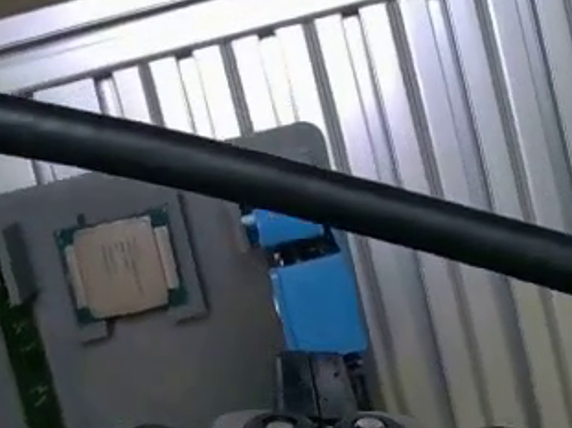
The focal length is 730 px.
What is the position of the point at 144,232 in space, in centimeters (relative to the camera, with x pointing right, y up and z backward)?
(-6.4, -0.8, -32.4)

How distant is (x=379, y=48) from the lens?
1.110 ft

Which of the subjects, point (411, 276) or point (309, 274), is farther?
point (411, 276)

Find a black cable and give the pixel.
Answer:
(217, 171)

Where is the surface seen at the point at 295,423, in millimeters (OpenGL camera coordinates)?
(1, -34, -118)

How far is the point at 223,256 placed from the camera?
340mm

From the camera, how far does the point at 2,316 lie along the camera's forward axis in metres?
0.319

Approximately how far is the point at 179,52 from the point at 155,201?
7.1 centimetres

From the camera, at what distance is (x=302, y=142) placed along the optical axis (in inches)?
13.23

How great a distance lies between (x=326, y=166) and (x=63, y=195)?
12.4 centimetres

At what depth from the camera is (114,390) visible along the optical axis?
1.142 feet

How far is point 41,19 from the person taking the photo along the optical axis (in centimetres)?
33.2

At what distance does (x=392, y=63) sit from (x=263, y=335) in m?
0.142

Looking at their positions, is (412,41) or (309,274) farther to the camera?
(412,41)

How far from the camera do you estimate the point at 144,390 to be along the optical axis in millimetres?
348

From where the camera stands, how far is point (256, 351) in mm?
346

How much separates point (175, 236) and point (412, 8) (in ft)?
0.501
